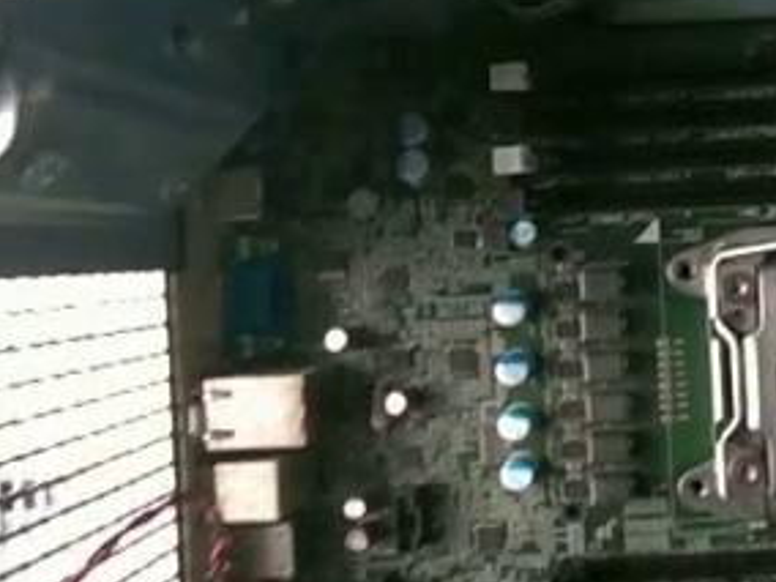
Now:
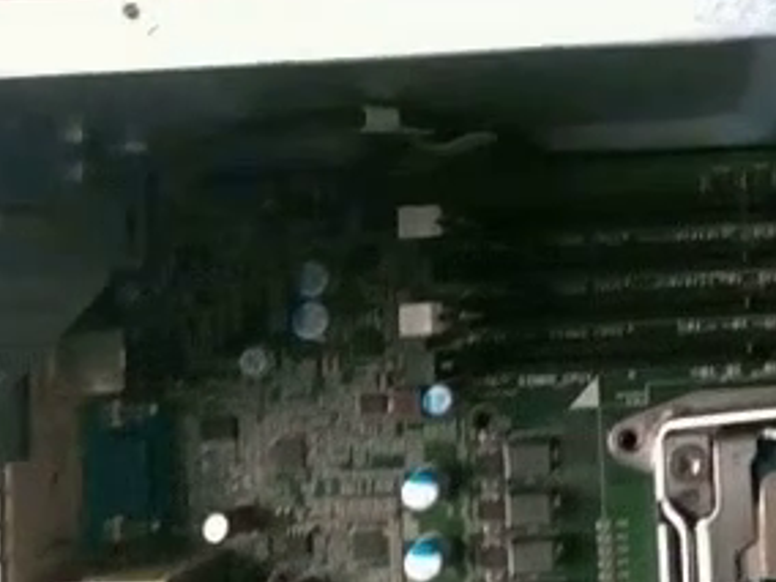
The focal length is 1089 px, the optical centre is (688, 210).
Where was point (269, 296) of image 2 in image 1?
[373, 148]
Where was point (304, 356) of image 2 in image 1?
[404, 198]
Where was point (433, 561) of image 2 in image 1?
[521, 368]
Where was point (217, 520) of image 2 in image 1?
[336, 333]
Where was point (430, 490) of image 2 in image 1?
[516, 311]
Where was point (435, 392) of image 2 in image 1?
[521, 226]
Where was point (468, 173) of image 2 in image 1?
[548, 39]
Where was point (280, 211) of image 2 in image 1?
[382, 74]
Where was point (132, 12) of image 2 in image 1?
out of view
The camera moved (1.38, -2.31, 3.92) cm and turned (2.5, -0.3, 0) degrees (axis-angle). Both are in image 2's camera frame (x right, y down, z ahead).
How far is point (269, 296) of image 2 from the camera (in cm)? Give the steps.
Same point in image 1: (373, 148)
Lens distortion: small
With the camera's turn undone = (373, 148) rotated by (-2.5, 0.3, 0) degrees = (380, 196)
Shift in x = 380 - 269 = 111 px
Pixels from centre = 380 - 688 = -308 px
Depth = (focal length * move right - pixels from centre * move ahead) / shift = (1089 * 1.38 - (-308) * 3.92) / 111 = (1502.82 - (-1207.36)) / 111 = 2710.18 / 111 = 24.4 cm
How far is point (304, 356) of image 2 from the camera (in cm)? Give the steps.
Same point in image 1: (404, 198)
Lens distortion: small
With the camera's turn undone = (404, 198) rotated by (-2.5, 0.3, 0) degrees = (410, 246)
Shift in y = 246 - 356 = -110 px
Pixels from centre = 246 - 210 = 36 px
Depth = (focal length * move down - pixels from centre * move ahead) / shift = (1089 * (-2.31) - 36 * 3.92) / (-110) = (-2515.59 - 141.12) / (-110) = -2656.71 / (-110) = 24.2 cm
